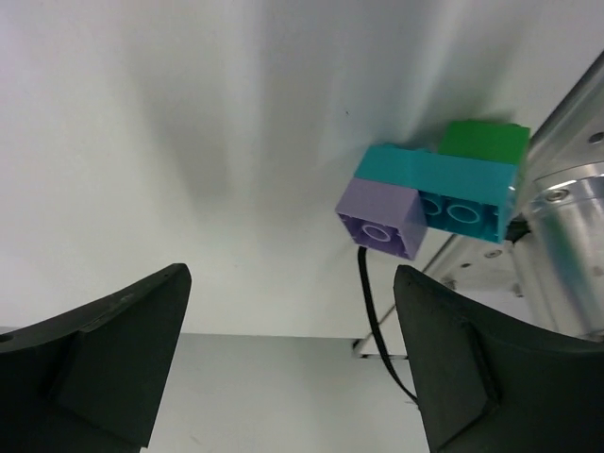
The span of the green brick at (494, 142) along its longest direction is 3.2 cm.
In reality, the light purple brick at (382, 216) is 4.0 cm wide.
